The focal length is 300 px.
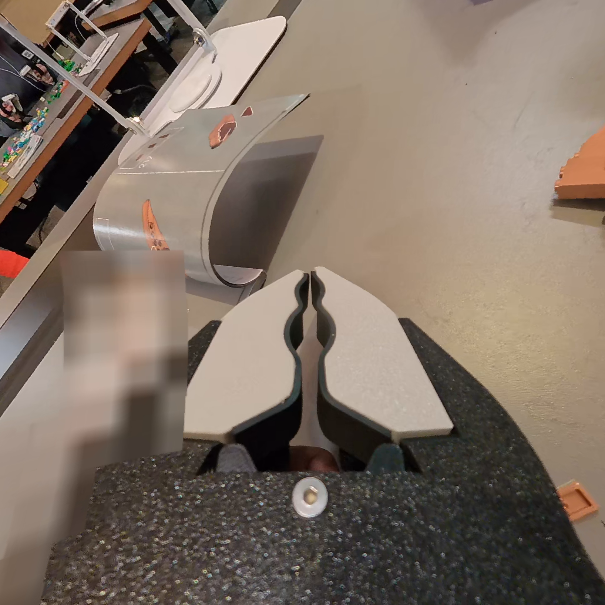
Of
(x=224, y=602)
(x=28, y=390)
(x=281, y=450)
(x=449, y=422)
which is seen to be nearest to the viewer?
(x=224, y=602)

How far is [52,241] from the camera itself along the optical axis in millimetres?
394

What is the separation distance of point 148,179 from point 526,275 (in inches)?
8.58

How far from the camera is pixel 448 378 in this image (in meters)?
0.075

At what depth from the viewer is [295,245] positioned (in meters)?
0.195

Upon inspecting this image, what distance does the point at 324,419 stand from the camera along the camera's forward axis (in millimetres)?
76

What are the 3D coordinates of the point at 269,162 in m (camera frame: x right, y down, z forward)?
(-0.027, -0.114, 0.240)

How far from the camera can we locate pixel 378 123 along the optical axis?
198mm

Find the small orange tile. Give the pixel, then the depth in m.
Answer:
(577, 501), 0.095 m

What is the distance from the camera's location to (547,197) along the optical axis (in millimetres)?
131

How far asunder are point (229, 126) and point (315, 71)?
0.121 metres

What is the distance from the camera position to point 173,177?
0.591 feet

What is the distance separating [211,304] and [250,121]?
123 mm

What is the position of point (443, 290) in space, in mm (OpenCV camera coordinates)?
(67, -6, 139)

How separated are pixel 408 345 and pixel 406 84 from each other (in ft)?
0.666

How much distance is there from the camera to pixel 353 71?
0.761 feet

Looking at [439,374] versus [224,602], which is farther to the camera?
[439,374]

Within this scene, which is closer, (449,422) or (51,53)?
(449,422)

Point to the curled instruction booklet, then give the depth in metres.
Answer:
(196,185), 0.166 metres
